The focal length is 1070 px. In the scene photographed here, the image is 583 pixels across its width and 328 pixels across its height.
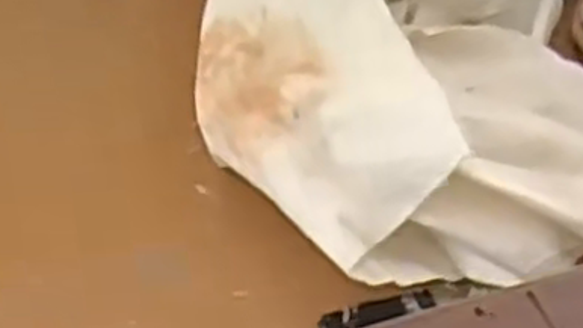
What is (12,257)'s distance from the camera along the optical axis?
0.499 meters

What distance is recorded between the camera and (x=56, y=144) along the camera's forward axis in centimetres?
55.0

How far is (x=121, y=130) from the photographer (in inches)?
22.01

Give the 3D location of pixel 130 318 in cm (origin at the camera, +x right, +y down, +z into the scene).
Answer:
(-7.3, 7.0, 48.2)

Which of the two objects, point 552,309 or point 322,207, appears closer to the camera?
point 552,309

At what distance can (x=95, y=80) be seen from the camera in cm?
58.9

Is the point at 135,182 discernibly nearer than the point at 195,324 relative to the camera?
No

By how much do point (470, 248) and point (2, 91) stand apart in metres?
0.265

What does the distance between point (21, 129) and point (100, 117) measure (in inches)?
1.64

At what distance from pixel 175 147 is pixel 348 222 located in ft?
0.405

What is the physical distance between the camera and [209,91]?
0.512 m

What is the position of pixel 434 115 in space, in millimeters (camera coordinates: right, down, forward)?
(64, -22, 491)

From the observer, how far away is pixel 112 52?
61.0 cm

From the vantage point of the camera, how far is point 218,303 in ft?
1.617

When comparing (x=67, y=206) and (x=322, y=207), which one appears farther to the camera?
(x=67, y=206)

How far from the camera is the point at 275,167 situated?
1.571 feet

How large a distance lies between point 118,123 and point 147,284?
10.6 cm

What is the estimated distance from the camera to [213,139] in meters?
0.515

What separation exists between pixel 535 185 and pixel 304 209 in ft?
0.359

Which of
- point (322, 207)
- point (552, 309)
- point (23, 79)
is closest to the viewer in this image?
point (552, 309)

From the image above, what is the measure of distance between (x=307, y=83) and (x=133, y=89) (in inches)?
5.03

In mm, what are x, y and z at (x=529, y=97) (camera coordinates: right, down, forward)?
(122, -34, 566)

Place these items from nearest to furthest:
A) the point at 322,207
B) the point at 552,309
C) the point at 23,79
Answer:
the point at 552,309
the point at 322,207
the point at 23,79
